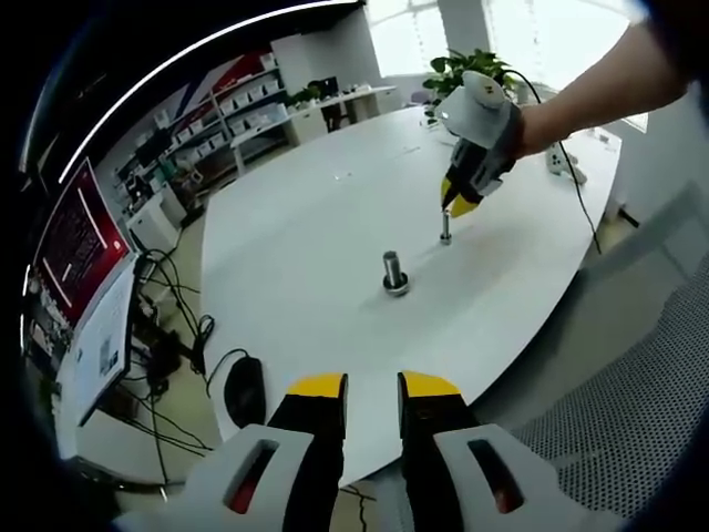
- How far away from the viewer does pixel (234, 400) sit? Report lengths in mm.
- 233 mm
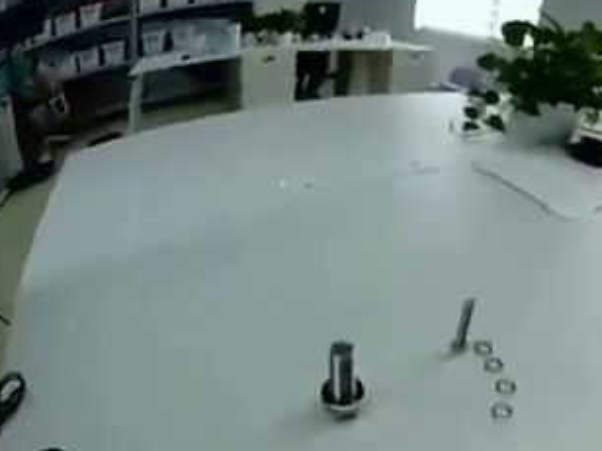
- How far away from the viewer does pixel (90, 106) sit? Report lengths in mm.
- 4616 mm
